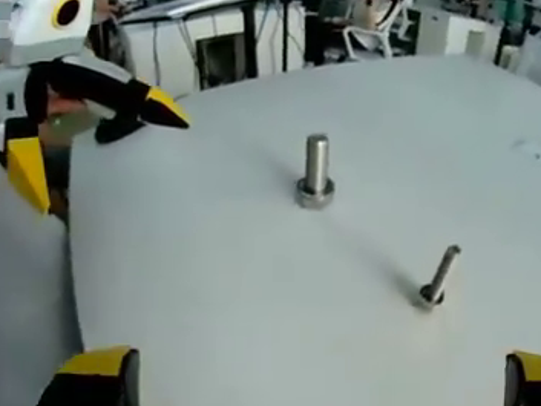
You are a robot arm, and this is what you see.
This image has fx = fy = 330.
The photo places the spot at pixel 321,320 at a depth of 20.7 cm.
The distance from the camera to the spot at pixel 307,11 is 237.2 cm.
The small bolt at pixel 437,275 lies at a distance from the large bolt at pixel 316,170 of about 13.6 cm.
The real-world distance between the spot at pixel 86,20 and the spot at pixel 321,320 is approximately 28.8 cm.
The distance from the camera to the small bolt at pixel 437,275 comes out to 18.5 cm.
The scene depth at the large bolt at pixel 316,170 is 27.8 cm.
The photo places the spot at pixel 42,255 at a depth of 25.2 cm.
